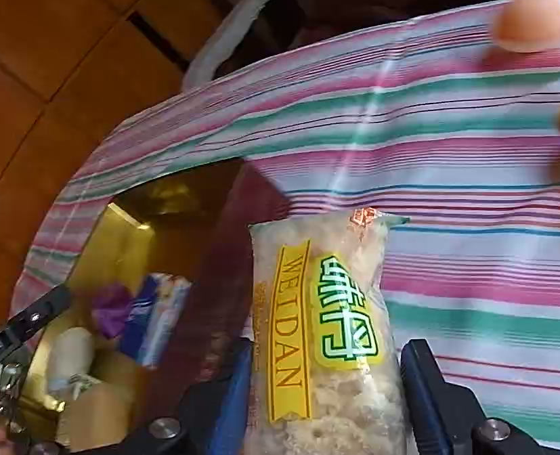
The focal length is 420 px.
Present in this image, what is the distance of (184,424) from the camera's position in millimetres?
80

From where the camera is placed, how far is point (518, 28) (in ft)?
0.763

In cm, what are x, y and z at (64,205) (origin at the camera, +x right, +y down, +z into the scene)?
(-49.8, -5.3, 86.9)

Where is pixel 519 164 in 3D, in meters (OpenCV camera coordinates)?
(0.138, -0.038, 0.211)

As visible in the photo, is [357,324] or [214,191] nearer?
[357,324]

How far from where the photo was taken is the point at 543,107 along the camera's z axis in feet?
0.717

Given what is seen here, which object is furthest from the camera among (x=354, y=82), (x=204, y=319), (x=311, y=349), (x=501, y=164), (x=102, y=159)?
(x=102, y=159)

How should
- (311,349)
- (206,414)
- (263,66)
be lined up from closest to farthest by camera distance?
(206,414) → (311,349) → (263,66)

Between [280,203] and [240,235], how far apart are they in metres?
0.046

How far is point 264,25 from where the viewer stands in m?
1.169

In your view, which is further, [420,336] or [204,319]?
[204,319]

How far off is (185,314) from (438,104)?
0.224 meters

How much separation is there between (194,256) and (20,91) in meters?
0.936

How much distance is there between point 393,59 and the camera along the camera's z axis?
344 mm

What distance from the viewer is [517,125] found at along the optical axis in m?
0.226

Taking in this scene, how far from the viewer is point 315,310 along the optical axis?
4.39 inches

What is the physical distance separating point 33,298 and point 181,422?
2.547ft

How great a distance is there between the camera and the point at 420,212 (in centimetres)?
23.7

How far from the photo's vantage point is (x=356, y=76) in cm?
36.4

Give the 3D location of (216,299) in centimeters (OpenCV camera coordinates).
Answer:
(-4.1, 4.5, 25.8)

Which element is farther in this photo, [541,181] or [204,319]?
[204,319]

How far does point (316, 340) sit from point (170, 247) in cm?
33.0

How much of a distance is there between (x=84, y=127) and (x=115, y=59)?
0.240m
